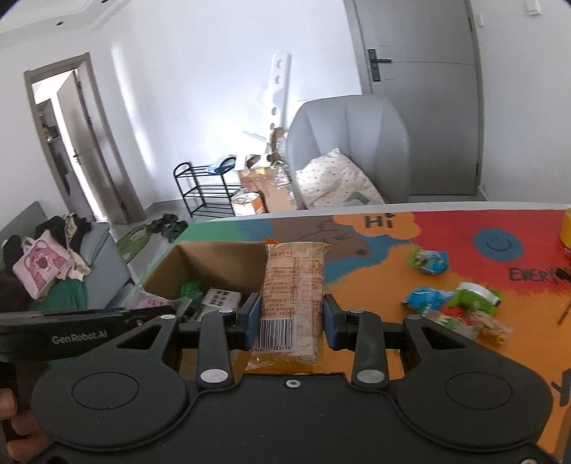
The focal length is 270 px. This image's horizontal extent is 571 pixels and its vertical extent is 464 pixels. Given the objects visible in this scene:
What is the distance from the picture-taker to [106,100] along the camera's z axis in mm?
1995

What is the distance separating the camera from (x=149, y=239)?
2.240 metres

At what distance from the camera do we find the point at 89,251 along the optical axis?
128.9 centimetres

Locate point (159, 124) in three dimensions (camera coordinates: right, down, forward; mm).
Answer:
(-1285, -1072, 2178)

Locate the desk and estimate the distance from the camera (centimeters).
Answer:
(375,286), 34.7 centimeters

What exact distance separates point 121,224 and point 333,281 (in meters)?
3.195

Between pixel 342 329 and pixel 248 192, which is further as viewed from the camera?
pixel 248 192

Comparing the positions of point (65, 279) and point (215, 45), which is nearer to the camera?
point (65, 279)

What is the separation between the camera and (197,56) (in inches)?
67.34

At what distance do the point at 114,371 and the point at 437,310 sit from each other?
288 mm

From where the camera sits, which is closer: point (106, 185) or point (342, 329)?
point (342, 329)

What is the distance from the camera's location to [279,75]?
5.392 feet

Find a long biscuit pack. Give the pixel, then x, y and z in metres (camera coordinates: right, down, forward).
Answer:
(293, 296), at (0.000, 0.031, 0.136)

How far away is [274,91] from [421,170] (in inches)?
48.05

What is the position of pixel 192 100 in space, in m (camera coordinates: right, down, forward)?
(-0.859, -1.156, 1.958)

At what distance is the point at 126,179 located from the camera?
2426 millimetres

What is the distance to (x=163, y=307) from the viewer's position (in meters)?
0.182

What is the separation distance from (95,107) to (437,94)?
3084mm

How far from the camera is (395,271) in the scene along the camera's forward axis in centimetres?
36.2
